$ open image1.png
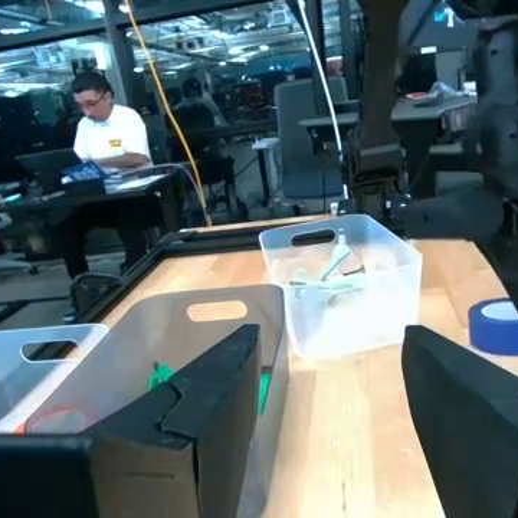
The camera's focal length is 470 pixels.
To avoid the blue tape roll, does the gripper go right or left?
Left

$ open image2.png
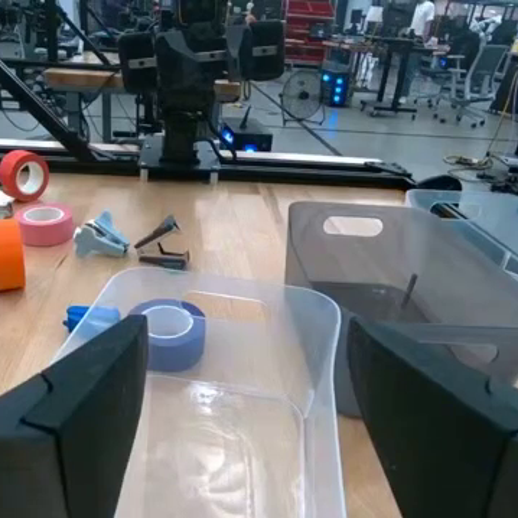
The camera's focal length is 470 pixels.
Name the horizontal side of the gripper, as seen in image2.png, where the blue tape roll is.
Left

